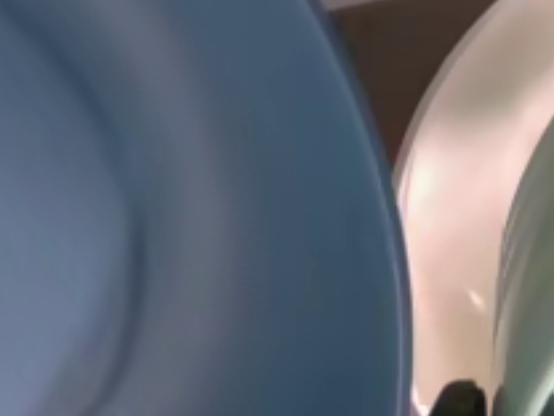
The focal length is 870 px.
Prompt: Estimate the camera's range to point x=523, y=372. Roughly is fine. Write numbers in words.
Response: eight centimetres

Prompt: which one closer to camera, point x=190, y=404 or point x=195, y=17?
Response: point x=195, y=17

Prompt: Camera-to-point x=115, y=196 range? Roughly is fine. Write numbers in words.
Response: seventeen centimetres

Prompt: Point x=190, y=404 to point x=267, y=380, how far? Roughly is fine. Write numbers in words.
Response: two centimetres

Prompt: From this vantage point, how far off is point x=350, y=310? Roughly is fine. Write numbers in words.
Response: fourteen centimetres

Prompt: From the viewpoint of this shot, is point x=262, y=300 under 7 centimetres away?
Response: no

Prompt: Point x=267, y=380 — depth? Roughly is fine. Write numbers in words.
Response: sixteen centimetres

